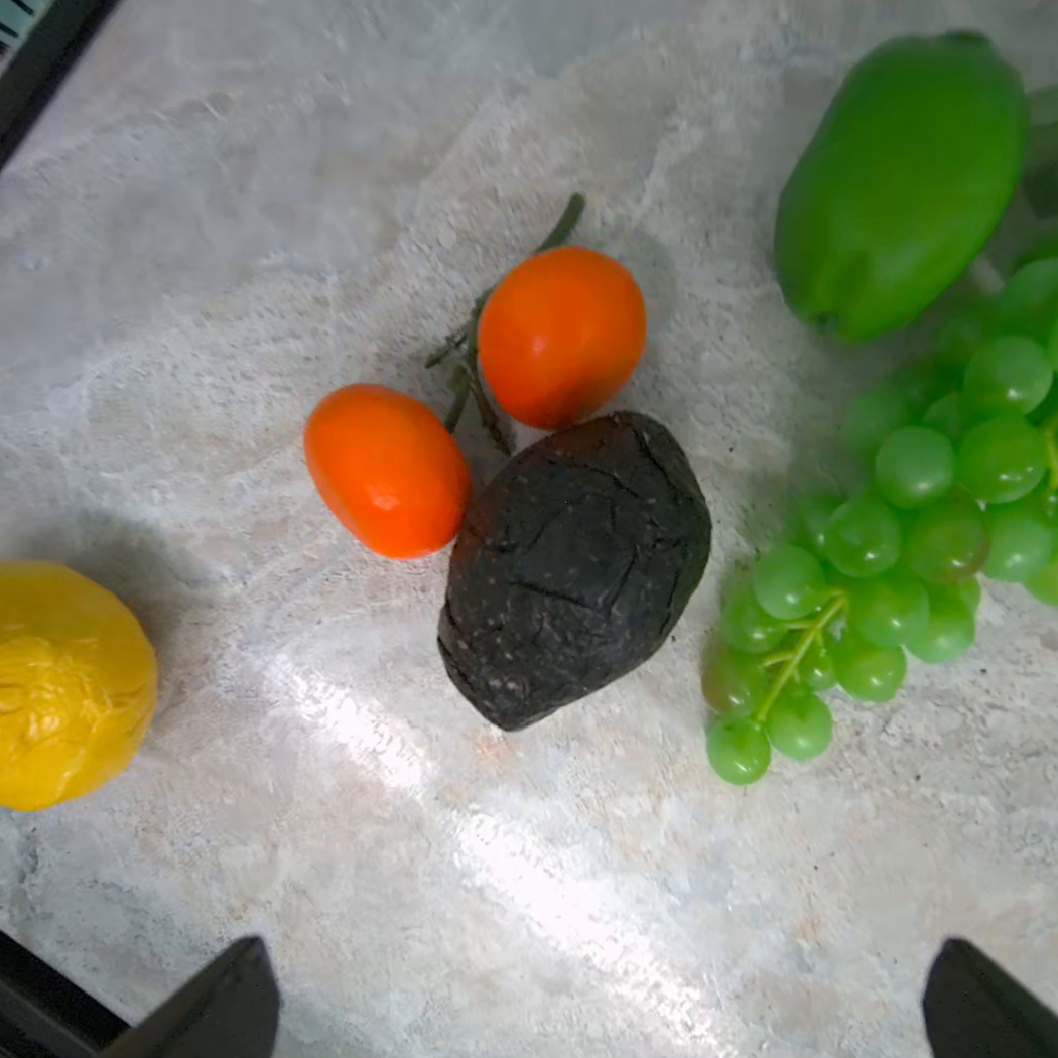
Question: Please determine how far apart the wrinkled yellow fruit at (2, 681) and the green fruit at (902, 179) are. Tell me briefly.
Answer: My estimate is 223 millimeters.

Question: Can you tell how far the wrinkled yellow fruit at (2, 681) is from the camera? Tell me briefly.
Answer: Roughly 150 millimeters from the viewpoint.

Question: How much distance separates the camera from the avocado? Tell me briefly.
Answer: 146 millimeters from the camera.

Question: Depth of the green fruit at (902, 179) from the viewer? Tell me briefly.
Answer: Somewhere near 147 millimeters.

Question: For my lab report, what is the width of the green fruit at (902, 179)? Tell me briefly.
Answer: I'd say 45 millimeters.

